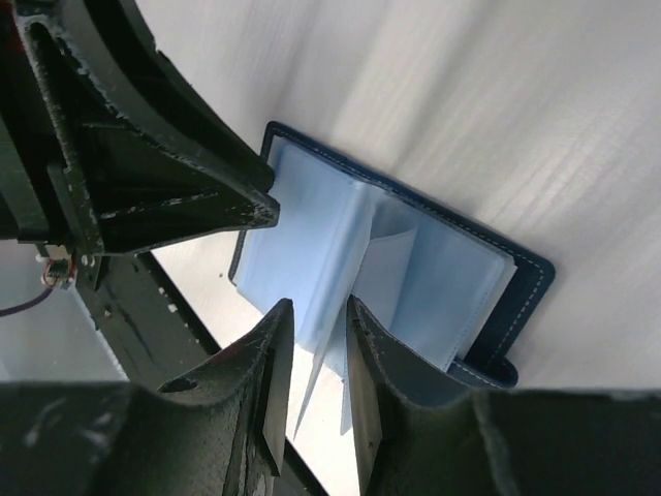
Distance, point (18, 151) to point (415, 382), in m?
0.142m
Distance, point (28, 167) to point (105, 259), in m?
0.254m
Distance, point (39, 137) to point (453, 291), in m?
0.157m
